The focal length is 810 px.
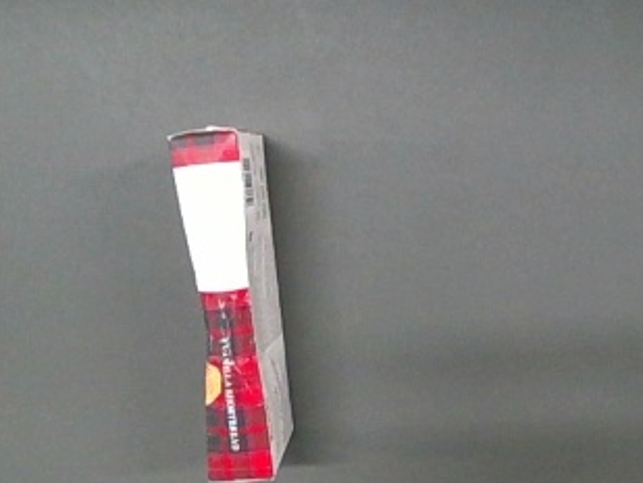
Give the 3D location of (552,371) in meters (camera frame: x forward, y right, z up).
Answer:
(0.531, 0.157, -0.088)

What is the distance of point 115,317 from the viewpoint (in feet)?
1.813

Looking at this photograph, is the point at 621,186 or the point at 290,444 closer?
the point at 621,186

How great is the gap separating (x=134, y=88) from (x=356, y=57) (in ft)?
0.470

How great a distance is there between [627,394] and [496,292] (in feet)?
0.380

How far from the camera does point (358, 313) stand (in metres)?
0.538

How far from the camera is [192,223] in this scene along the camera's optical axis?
459 millimetres

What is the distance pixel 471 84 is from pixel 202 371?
264 millimetres

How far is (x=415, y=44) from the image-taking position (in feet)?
1.700

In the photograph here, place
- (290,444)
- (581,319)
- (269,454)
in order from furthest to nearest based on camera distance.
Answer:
(290,444) > (581,319) > (269,454)

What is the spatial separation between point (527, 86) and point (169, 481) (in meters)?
0.360

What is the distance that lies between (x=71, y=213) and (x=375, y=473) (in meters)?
0.268

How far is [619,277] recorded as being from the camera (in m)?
0.521

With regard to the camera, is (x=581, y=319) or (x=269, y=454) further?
(x=581, y=319)

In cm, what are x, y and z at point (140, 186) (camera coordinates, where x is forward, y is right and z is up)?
(54.1, -11.6, 3.5)

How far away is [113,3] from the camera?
20.88 inches

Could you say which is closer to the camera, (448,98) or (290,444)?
(448,98)

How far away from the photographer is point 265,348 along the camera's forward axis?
1.601 feet

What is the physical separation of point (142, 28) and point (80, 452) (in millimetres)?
287

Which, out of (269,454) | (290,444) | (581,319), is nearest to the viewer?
(269,454)

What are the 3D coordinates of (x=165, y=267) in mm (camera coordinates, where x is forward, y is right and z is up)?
(546, -102, -18)

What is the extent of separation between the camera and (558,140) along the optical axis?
0.516 meters

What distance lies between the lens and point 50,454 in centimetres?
56.5
